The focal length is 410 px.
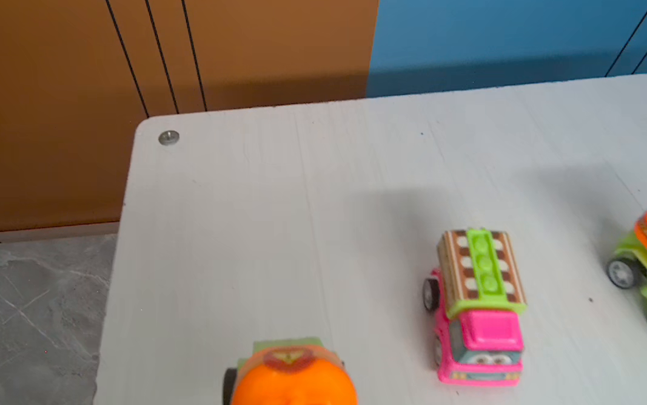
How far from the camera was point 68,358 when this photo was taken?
0.49 m

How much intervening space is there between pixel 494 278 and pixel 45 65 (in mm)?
486

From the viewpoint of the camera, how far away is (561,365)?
0.17m

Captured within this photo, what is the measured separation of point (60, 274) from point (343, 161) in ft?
1.71

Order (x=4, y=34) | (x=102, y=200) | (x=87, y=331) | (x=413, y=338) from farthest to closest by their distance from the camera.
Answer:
(x=102, y=200) > (x=87, y=331) > (x=4, y=34) > (x=413, y=338)

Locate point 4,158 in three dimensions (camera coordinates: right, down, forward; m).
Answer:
(-0.423, -0.055, 0.511)

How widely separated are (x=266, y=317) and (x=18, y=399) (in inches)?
18.77

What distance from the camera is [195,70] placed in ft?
1.52

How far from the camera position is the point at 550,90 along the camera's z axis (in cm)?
27.4

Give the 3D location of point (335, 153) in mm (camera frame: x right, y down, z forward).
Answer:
(5, -26, 233)

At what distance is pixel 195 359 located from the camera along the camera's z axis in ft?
0.53

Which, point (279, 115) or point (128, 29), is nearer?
point (279, 115)

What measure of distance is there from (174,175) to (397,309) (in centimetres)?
13.3

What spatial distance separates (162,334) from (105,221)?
1.797ft

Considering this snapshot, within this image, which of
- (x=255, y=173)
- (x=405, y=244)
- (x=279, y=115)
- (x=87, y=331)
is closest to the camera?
(x=405, y=244)

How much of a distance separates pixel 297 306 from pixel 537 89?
208mm

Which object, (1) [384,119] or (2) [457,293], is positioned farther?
(1) [384,119]

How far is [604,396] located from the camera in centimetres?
16.4

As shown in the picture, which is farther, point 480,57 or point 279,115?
point 480,57

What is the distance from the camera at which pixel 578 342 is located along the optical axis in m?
0.18

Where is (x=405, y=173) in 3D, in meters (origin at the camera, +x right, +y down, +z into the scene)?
(0.043, -0.015, 0.226)

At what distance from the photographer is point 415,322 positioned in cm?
17.7

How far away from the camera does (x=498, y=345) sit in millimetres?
145
